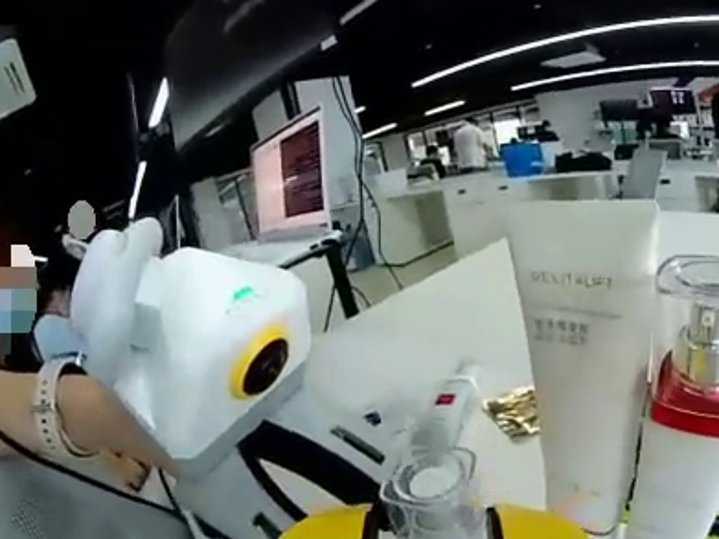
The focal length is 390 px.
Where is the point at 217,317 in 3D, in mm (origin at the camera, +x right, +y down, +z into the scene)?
(-42, 12, 108)

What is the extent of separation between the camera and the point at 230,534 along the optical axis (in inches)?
4.45

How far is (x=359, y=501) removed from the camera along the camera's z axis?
0.15 m

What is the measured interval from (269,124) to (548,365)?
508.4 centimetres

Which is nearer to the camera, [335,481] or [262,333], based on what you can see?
[262,333]

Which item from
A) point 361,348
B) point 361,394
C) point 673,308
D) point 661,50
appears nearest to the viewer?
point 673,308

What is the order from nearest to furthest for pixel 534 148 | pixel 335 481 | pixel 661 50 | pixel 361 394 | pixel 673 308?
pixel 673 308 → pixel 335 481 → pixel 361 394 → pixel 534 148 → pixel 661 50

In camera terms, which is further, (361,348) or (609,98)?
(609,98)

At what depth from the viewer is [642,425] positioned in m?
0.10

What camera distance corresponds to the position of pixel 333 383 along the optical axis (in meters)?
0.44

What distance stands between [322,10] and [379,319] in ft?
1.65

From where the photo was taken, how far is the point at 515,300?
516mm

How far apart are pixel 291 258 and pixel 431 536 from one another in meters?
0.58

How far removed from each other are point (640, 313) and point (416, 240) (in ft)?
12.63

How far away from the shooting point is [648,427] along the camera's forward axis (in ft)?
0.31

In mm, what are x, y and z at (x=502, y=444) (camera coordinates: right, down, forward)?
(106, 132, 258)

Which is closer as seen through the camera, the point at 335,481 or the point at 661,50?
the point at 335,481

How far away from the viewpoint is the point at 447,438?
0.852 ft

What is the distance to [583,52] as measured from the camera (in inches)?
166.63

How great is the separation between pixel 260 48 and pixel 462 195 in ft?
8.25

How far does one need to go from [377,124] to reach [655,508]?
593.2 centimetres

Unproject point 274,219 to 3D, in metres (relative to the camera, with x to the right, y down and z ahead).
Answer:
(-0.192, -0.115, 0.864)

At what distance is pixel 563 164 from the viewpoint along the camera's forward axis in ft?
7.76
